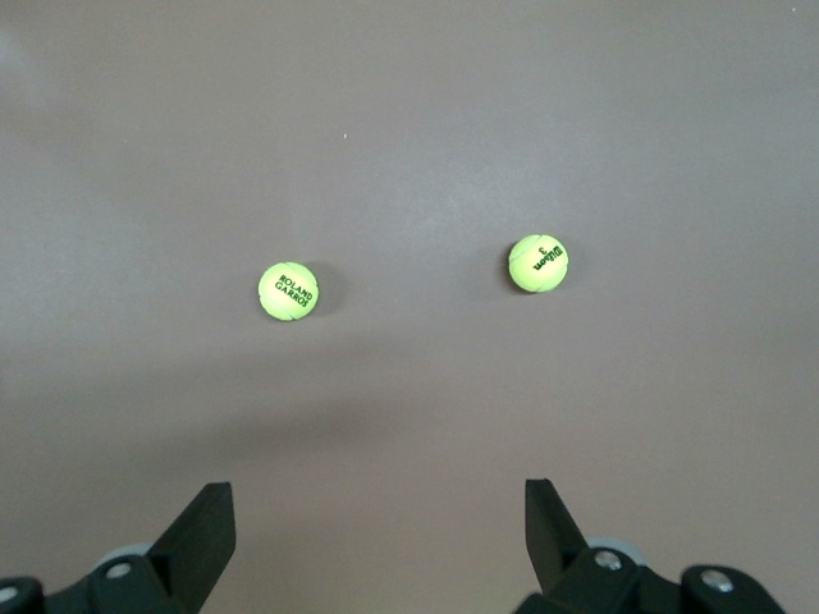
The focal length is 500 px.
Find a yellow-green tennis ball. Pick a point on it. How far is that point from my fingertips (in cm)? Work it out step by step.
Where the fingertips would meet: pixel (379, 489), depth ≈ 16.4 cm
Yellow-green tennis ball: pixel (288, 287), depth ≈ 55.4 cm
Forward = object depth − fingertip depth = 55.4 − 16.4 = 39.0 cm
Right of the fingertips ≈ -12.8 cm
Down from the fingertips ≈ -8.4 cm
Total distance = √(forward² + right² + down²) = √(39.0² + (-12.8)² + (-8.4)²) = 41.9 cm
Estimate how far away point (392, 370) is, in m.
0.63
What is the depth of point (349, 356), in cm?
62.4
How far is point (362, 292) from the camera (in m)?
0.62
